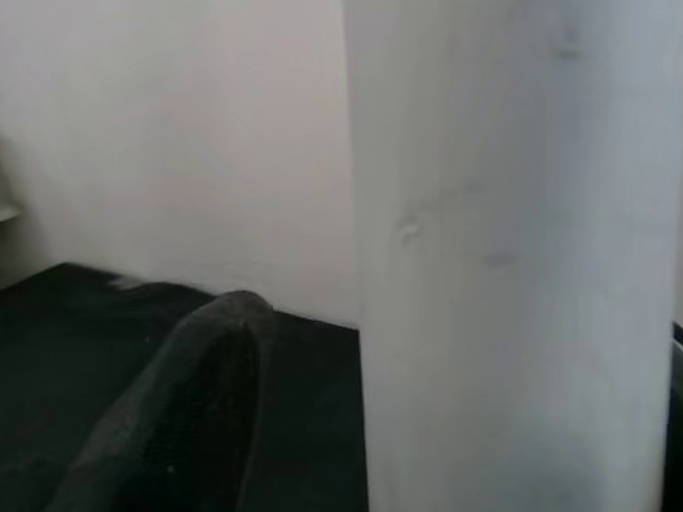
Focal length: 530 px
Q: checking depth order, the spot at pixel [422, 290] or the spot at pixel [40, 316] nearer the camera?
A: That would be the spot at pixel [422, 290].
Q: Can you tell how far the spot at pixel [431, 338] is from the camera?
A: Roughly 6.2 cm.
Q: Estimate the camera's range to the spot at pixel [580, 510].
A: The camera is 6.1 cm from the spot at pixel [580, 510].
Q: please estimate depth for the spot at pixel [484, 265]
A: Roughly 5.9 cm.
Q: Give the 3D distance separating the spot at pixel [422, 290] and the spot at pixel [554, 467].
A: Around 2.5 cm.
Q: I'd like the distance from the camera to the spot at pixel [554, 467].
A: Roughly 6.0 cm from the viewpoint.
Q: Please give distance of the spot at pixel [635, 481] from the spot at pixel [484, 265].
A: Just about 3.3 cm.
Q: What's the distance from my viewpoint to the spot at pixel [635, 481]?
A: Estimated at 6.3 cm.
